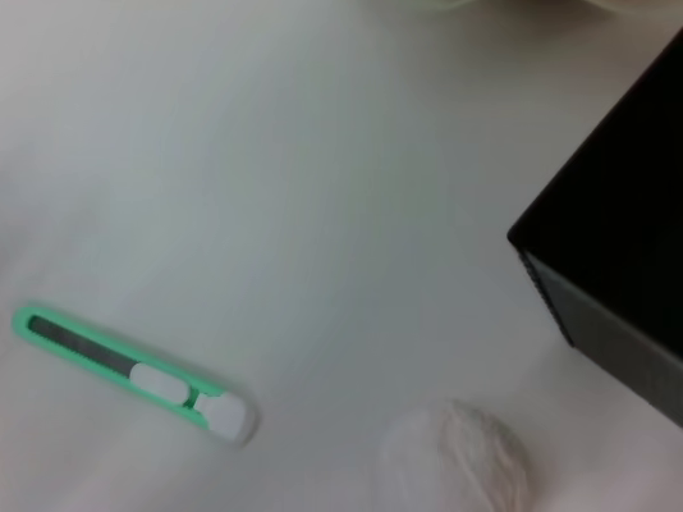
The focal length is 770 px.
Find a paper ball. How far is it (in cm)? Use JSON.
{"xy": [455, 456], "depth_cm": 25.1}
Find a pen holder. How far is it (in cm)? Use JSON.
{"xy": [619, 269], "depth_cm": 24.5}
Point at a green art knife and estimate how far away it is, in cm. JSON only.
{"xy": [133, 375], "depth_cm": 30.2}
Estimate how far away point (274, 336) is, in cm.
29.3
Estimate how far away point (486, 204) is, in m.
0.28
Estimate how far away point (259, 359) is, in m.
0.29
